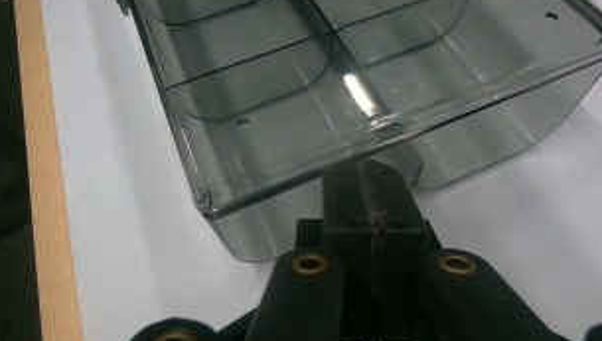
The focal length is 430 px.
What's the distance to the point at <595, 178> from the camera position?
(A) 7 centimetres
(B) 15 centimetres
(B)
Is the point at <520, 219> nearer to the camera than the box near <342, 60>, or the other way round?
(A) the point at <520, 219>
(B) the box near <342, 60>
(A)
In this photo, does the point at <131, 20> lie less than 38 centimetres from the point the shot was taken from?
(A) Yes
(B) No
(A)
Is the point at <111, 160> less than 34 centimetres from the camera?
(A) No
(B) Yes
(B)
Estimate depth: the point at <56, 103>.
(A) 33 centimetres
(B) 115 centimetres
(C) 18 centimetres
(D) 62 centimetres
(C)
